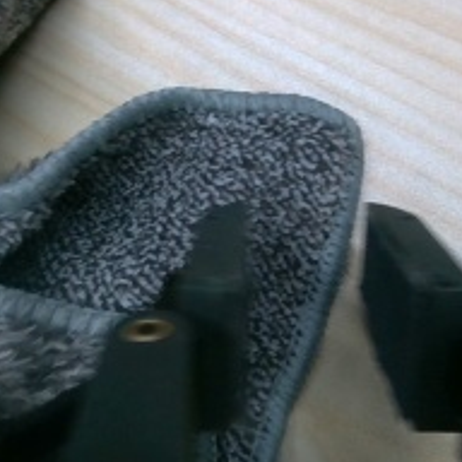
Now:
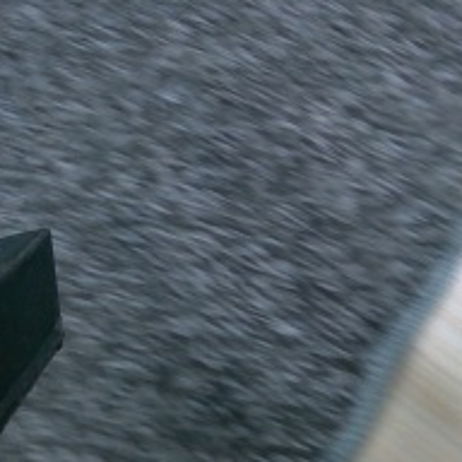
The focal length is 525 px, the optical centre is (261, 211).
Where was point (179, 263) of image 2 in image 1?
out of view
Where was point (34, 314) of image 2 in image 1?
on the gripper
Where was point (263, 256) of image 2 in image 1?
out of view
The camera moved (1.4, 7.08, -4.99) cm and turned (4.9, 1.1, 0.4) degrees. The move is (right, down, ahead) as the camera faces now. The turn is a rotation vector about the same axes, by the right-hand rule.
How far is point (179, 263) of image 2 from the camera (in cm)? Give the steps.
Match in image 1: out of view, so can't triangulate
Depth by eye ~ 13.9 cm
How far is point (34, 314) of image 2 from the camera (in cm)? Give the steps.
Match in image 1: it moves with the camera, so can't triangulate
Depth by eye ~ 7.8 cm
